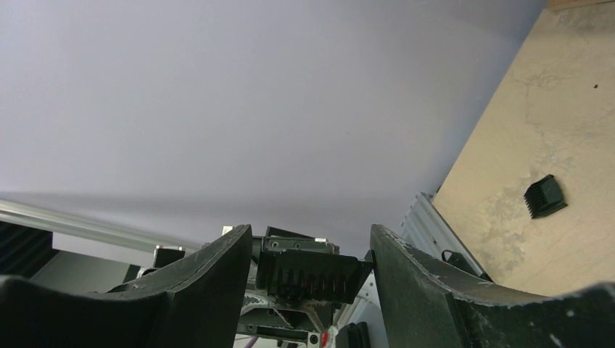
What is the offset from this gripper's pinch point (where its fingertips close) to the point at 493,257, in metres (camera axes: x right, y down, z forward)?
(0.286, 0.098, 0.345)

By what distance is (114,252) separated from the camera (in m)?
0.78

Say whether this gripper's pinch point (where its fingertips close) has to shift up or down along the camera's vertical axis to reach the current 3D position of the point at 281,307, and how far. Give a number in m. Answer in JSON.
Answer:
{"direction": "down", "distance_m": 0.032}

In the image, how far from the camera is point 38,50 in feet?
1.79

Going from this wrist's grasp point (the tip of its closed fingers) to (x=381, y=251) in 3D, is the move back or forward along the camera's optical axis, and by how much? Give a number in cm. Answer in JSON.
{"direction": "back", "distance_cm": 2.2}

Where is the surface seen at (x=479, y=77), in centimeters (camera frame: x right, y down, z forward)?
(32.5, -19.7, 61.2)

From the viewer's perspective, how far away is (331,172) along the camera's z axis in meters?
0.70

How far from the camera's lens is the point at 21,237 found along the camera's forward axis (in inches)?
103.81

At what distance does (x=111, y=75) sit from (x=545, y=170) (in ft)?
2.42

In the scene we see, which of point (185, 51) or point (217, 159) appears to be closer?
point (185, 51)

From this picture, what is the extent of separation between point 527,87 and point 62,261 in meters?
3.85

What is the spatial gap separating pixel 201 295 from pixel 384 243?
6.8 cm

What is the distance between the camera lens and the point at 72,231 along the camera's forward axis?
689 millimetres

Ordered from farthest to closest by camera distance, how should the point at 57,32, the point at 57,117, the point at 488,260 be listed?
1. the point at 57,117
2. the point at 57,32
3. the point at 488,260

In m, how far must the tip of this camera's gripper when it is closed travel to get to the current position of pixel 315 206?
0.59

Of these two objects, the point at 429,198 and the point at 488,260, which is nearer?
the point at 488,260

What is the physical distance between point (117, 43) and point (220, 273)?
2.004 ft

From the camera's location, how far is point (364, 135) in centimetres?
65.8

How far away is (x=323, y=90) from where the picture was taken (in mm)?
609

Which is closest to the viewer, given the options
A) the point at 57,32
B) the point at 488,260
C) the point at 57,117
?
the point at 488,260

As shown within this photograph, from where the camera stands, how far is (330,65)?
58.7cm

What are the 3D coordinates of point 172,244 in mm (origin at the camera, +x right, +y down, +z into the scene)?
(-343, 161, 762)

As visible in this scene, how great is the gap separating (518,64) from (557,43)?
0.07 meters

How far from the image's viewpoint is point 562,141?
43.3 centimetres

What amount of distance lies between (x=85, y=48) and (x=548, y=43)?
0.78m

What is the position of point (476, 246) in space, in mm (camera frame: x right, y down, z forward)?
(278, 117, 535)

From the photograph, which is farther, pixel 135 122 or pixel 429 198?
pixel 429 198
